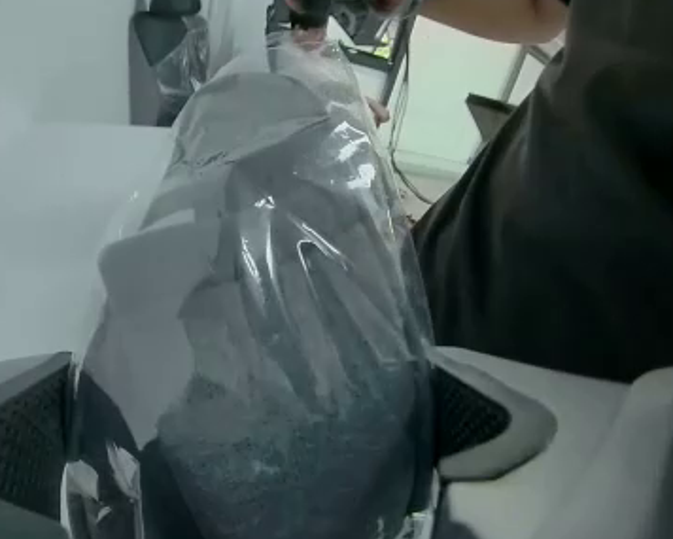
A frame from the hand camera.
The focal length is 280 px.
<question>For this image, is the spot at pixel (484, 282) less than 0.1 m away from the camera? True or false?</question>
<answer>False.</answer>
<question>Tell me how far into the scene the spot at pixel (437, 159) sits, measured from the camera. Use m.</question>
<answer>2.933 m.</answer>
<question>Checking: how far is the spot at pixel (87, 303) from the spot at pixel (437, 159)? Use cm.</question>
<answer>326.0 cm.</answer>
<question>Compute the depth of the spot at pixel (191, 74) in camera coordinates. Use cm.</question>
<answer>110.6 cm.</answer>
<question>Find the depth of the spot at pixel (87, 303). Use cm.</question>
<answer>17.6 cm.</answer>
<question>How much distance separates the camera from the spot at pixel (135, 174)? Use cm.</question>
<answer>30.5 cm.</answer>
